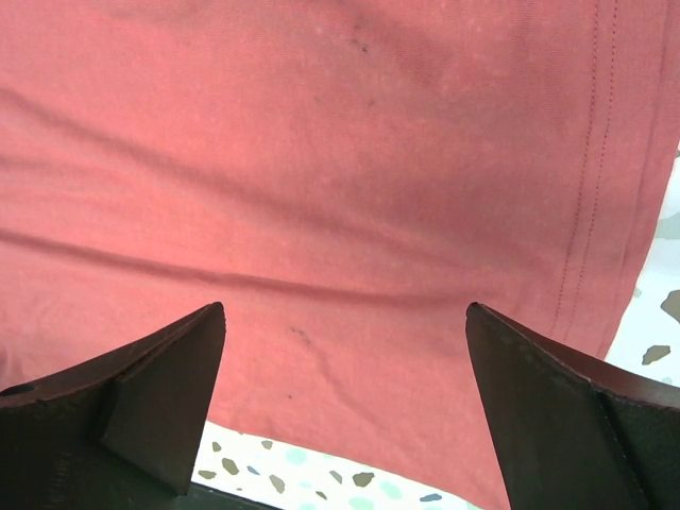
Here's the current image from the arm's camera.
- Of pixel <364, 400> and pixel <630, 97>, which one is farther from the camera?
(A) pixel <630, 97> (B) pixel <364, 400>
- (B)
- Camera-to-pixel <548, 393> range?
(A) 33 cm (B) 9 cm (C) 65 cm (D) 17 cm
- (B)
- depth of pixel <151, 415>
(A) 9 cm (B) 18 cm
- (A)
